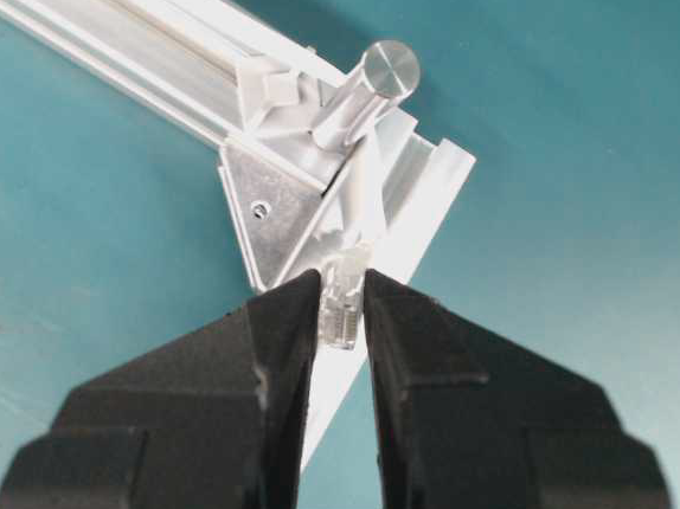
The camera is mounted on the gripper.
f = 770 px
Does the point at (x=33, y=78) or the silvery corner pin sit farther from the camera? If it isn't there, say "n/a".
The point at (x=33, y=78)

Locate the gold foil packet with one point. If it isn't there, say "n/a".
n/a

